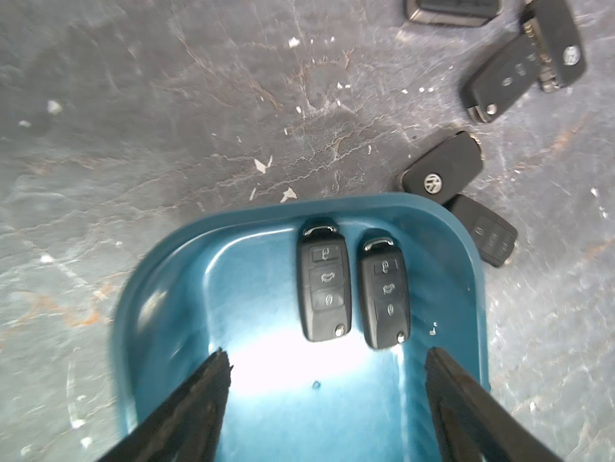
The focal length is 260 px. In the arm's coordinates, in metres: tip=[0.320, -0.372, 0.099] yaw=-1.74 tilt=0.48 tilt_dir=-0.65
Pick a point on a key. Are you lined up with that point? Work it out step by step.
Key: pixel (325, 280)
Spot straight below the gripper: (303, 306)
Gap right in the picture ≈ 0.014 m
Gap up in the picture ≈ 0.015 m
Picture right, in the arm's axes = (cos(yaw), sin(yaw)) = (cos(-1.74), sin(-1.74)) = (-0.168, -0.986)
Picture up, in the arm's axes = (-sin(yaw), cos(yaw)) = (0.986, -0.168)
Move = gap right × picture right + gap up × picture up = 0.014 × (-0.168, -0.986) + 0.015 × (0.986, -0.168) = (0.012, -0.016) m
Target = tip + move = (0.320, -0.372) + (0.012, -0.016) = (0.332, -0.388) m
Distance to move = √(0.012² + (-0.016)²) = 0.02000 m
Lined up (within 0.02 m)? 0.02000 ≥ 0.02, so no
